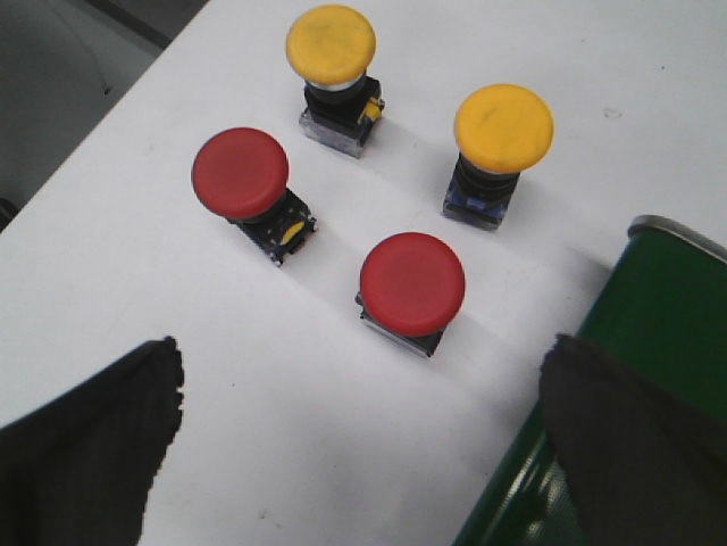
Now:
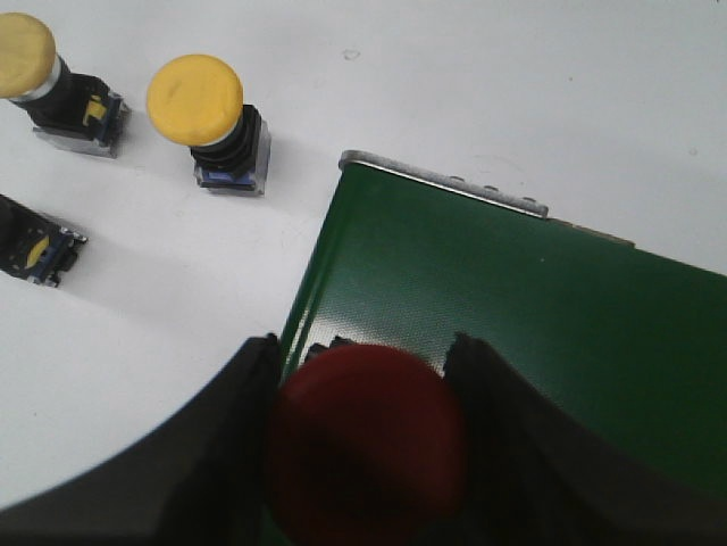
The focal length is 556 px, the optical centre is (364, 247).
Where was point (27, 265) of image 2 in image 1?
[282, 242]
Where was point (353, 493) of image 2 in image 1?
out of view
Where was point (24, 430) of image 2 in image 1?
[219, 396]
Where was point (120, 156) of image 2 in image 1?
[364, 158]
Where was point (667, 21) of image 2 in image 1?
out of view
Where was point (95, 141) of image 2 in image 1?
[356, 140]
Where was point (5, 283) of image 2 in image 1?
[231, 250]
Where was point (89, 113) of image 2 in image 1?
[365, 113]
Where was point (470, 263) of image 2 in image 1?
out of view
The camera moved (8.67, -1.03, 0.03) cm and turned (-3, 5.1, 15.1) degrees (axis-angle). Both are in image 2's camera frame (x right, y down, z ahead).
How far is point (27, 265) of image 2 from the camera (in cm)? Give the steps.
Match in image 1: (282, 242)
Lens distortion: small
Corrected for the turn = (282, 242) rotated by (3, -5.1, -15.1) degrees = (229, 241)
Shift in x = 229 - 27 = 202 px
Pixels from centre = 229 - 364 = -135 px
Depth = (focal length * move right - pixels from centre * move ahead) / shift = (556 * 8.67 - (-135) * 0.03) / 202 = (4820.52 - (-4.05)) / 202 = 4824.57 / 202 = 23.9 cm
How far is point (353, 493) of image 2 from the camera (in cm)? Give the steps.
Match in image 1: out of view, so can't triangulate
Depth by eye: about 10.4 cm
